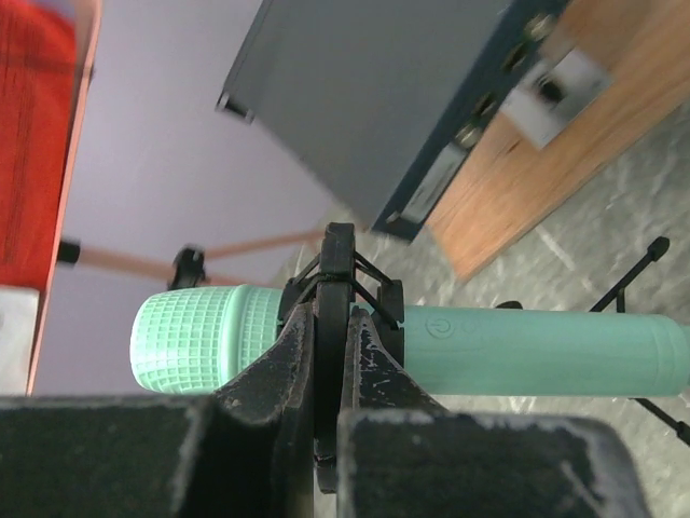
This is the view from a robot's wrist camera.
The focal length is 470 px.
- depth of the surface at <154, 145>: 626 mm
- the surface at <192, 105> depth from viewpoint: 601 mm
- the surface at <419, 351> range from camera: 152 mm
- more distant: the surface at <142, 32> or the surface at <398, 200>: the surface at <142, 32>
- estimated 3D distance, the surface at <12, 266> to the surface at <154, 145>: 321 mm
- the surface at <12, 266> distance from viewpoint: 346 mm
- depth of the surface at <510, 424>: 33 mm
